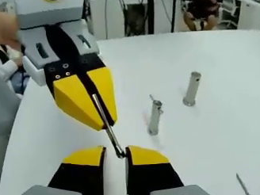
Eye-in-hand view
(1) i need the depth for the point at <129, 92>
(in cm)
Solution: Judging by eye, the point at <129, 92> is 34.7cm from the camera.
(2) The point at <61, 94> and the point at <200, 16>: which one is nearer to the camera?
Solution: Of the point at <61, 94> and the point at <200, 16>, nearest the camera position is the point at <61, 94>.
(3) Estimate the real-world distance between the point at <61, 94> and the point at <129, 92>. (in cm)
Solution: Measured point to point, the point at <61, 94> and the point at <129, 92> are 23.6cm apart.
